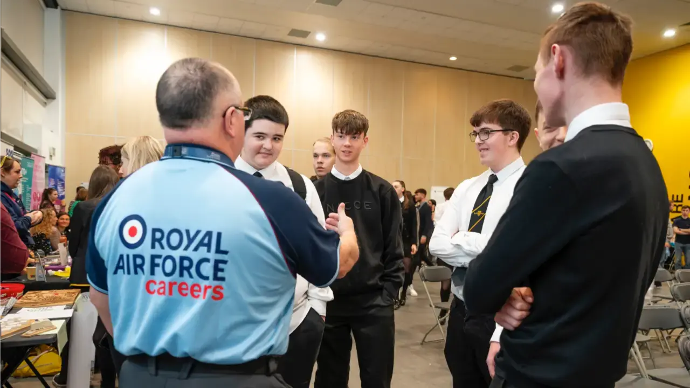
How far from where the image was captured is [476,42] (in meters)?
11.1

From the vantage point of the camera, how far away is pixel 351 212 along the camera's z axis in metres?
2.57

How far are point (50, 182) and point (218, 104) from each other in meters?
8.58

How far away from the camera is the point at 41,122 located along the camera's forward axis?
8.59 metres

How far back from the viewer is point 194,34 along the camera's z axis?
10.3 metres

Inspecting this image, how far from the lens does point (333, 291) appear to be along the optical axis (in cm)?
245

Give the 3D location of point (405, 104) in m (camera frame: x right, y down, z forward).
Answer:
(1.71, -2.54, 12.62)

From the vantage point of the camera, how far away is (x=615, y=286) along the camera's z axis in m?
0.96

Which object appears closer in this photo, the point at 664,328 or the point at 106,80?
the point at 664,328

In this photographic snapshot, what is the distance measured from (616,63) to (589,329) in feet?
2.00

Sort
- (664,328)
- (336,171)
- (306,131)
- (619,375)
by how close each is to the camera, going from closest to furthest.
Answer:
1. (619,375)
2. (336,171)
3. (664,328)
4. (306,131)

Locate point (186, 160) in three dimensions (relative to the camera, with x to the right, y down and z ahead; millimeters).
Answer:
(-406, -87, 1147)

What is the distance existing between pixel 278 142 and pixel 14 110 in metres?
6.68

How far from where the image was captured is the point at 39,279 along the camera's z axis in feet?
12.1

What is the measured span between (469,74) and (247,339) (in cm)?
1365

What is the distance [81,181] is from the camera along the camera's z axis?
9484mm

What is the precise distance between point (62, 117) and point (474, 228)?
9859 mm

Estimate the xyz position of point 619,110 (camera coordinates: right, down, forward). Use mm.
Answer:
(631, -193, 1028)

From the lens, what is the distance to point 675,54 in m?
11.5

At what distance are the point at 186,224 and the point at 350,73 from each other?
11329mm

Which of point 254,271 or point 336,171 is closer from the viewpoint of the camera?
point 254,271

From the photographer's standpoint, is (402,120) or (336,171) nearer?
(336,171)

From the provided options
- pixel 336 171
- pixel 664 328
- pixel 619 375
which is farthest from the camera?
pixel 664 328
